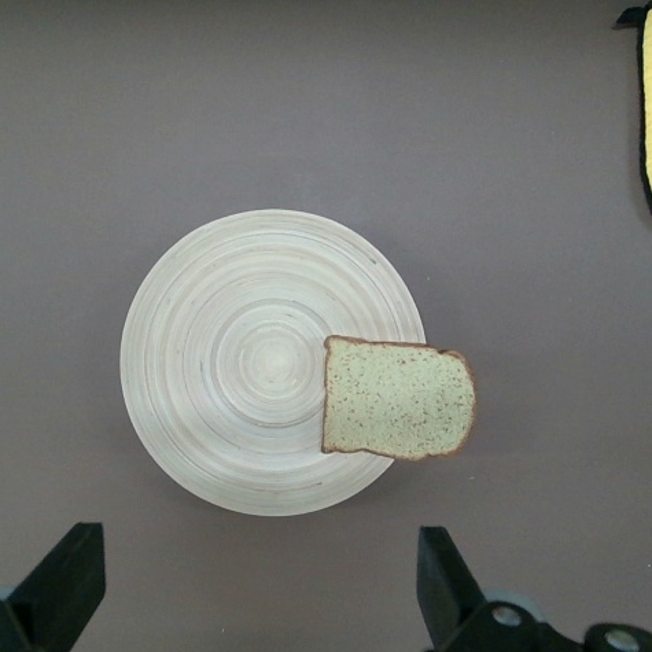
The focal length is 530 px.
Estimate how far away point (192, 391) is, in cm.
54.1
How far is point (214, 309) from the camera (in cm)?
53.5
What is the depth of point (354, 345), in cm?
51.2
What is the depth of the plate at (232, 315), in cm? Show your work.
Physical size ≈ 30.1 cm
Edge pixels: (228, 509), (305, 212)
Size in the image = √((305 - 228)² + (509 - 212)²) = 307 px
Distance from the camera = focal length · physical size / size in the image = 530 · 30.1 / 307 = 52.0 cm
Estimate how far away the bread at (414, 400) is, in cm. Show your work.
Physical size ≈ 13.9 cm
Edge pixels: (325, 393), (474, 406)
Size in the image = √((474 - 325)² + (406 - 393)²) = 150 px
Distance from the camera = focal length · physical size / size in the image = 530 · 13.9 / 150 = 49.1 cm
